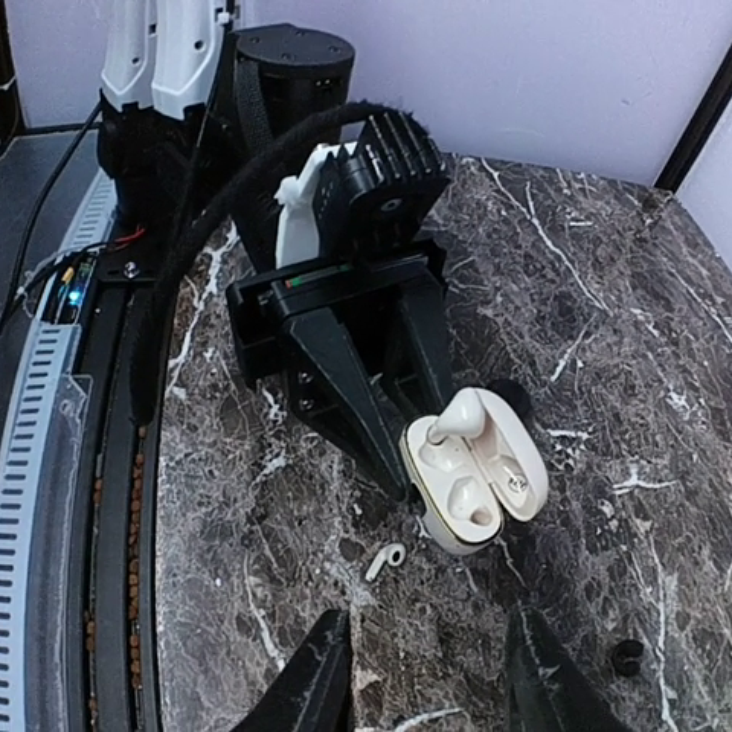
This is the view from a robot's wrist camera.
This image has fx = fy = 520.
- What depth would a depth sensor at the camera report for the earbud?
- 177 mm
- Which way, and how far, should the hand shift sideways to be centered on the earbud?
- 12 mm to the right
